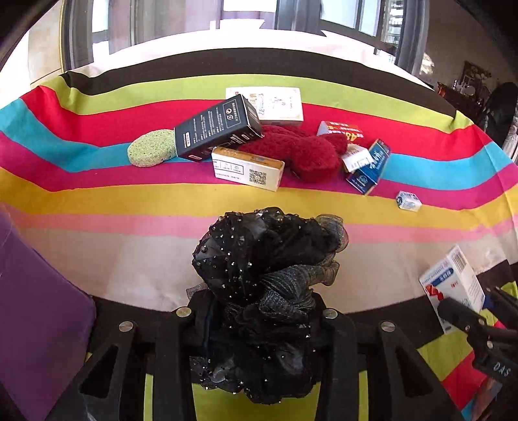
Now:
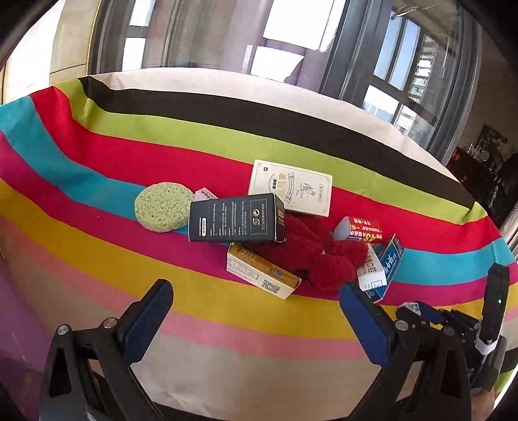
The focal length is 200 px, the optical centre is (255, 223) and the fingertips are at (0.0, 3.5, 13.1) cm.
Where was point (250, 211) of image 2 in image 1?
[223, 112]
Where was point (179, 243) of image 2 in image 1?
[170, 168]
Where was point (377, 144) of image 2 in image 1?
[338, 61]
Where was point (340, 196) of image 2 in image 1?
[314, 110]
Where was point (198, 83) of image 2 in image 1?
[166, 48]
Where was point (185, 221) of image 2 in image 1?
[173, 150]
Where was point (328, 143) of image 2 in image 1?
[293, 67]
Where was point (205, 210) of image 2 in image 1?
[187, 126]
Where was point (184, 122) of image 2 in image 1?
[159, 81]
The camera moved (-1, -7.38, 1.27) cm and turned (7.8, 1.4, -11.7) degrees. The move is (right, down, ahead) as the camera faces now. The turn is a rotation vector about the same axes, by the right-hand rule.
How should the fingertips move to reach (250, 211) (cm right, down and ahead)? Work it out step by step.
Match in image 1: (223, 112)
Lens distortion: too large to triangulate
Estimated depth ≈ 16.0 cm
Right of the camera = (x - centre x) * depth / focal length = (250 - 255) * 16.0 / 200 = -0.4 cm
Down from the camera = (y - centre y) * depth / focal length = (211 - 223) * 16.0 / 200 = -1.0 cm
From the fingertips = (right, down, depth) - fingertips = (-0.4, -1.0, 16.0) - (0.0, 3.5, 13.1) = (-0.4, -4.5, 2.9) cm
Between the fingers? no
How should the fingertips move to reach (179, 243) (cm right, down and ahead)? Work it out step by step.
Match in image 1: (170, 168)
Lens distortion: too large to triangulate
Estimated depth ≈ 20.0 cm
Right of the camera ≈ -8.1 cm
Down from the camera ≈ 2.1 cm
From the fingertips = (right, down, depth) - fingertips = (-8.1, 2.1, 20.0) - (0.0, 3.5, 13.1) = (-8.1, -1.4, 6.9) cm
Between the fingers? no
